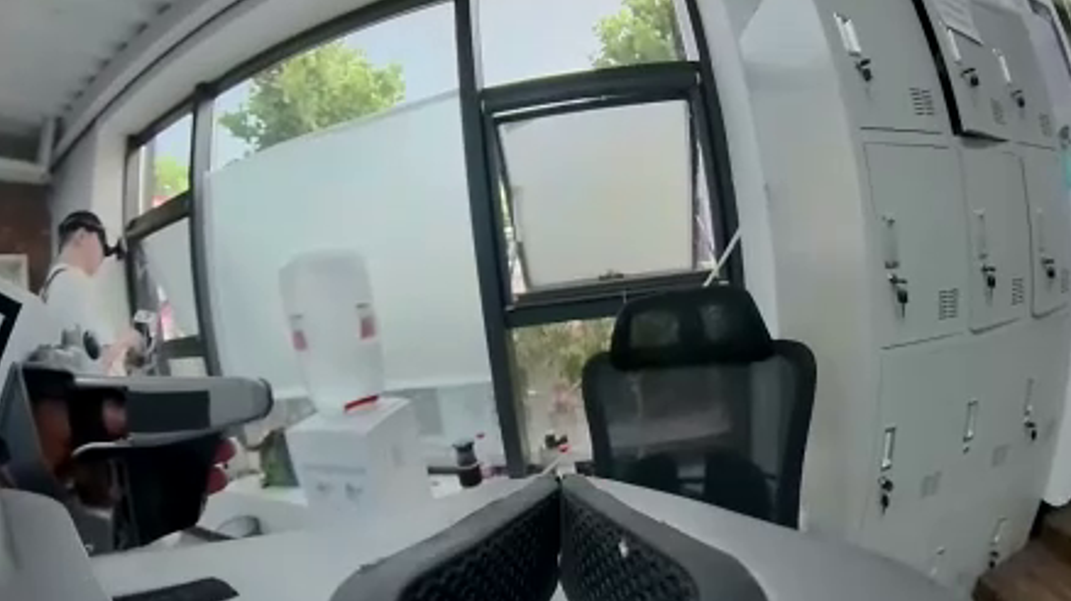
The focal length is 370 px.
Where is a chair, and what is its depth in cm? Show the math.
Pixel: (698, 392)
Opposite edges: (590, 360), (808, 419)
Size in the image = √((808 − 590)² + (419 − 360)²) = 226 px
Physical size ≈ 49.8 cm
Depth = focal length × physical size / size in the image = 370 × 49.8 / 226 = 81.5 cm
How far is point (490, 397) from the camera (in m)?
1.486
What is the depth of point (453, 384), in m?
1.511
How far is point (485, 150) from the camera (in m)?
1.366
